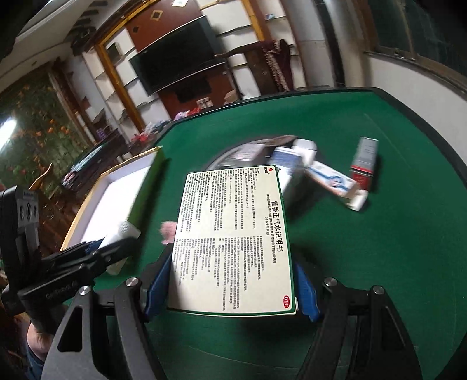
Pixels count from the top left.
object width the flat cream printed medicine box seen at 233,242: 7.4 centimeters
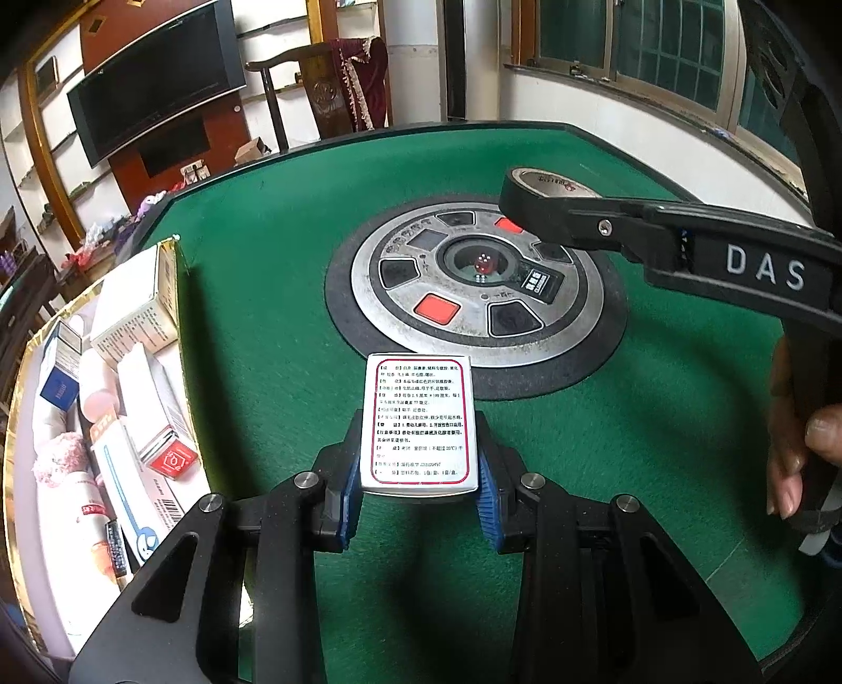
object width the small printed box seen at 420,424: 3.4 centimeters
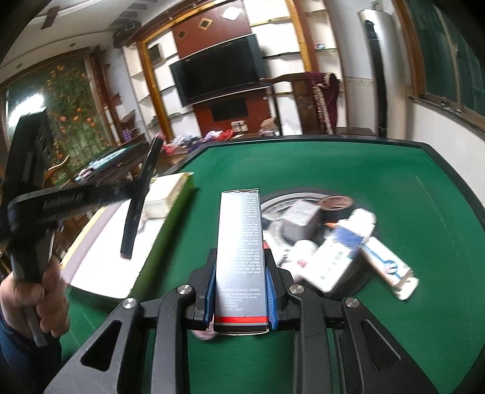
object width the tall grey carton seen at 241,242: 2.7 centimeters
